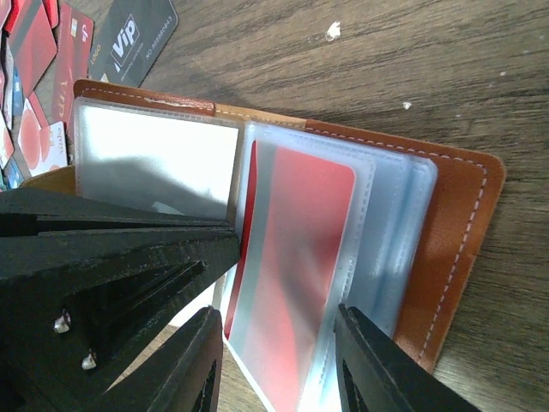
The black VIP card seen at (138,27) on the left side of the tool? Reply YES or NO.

YES

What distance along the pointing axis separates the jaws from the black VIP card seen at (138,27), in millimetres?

128

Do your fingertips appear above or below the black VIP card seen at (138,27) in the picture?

below

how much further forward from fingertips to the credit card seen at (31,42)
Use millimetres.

230

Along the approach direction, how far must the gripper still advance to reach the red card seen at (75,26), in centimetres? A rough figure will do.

18

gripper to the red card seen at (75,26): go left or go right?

left

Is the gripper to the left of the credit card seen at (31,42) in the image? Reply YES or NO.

NO

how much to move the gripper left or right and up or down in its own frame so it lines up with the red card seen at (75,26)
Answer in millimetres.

left: 138 / up: 87

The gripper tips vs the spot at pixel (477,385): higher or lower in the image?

higher

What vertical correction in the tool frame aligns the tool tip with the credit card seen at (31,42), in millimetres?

up: 78

